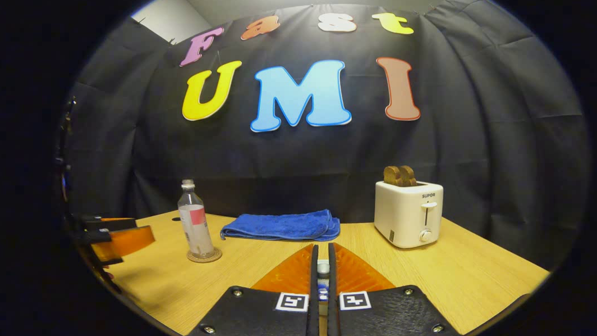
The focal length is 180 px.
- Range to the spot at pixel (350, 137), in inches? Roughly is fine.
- 22 in, roughly.
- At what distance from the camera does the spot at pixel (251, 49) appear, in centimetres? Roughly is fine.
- Roughly 64 cm.
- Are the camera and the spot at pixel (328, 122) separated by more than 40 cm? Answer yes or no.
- Yes.
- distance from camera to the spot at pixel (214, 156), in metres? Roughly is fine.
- Roughly 0.64 m.
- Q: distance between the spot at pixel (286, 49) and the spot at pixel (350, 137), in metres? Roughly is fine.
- Straight line: 0.51 m.
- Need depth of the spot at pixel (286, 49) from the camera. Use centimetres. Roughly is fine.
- Around 61 cm.
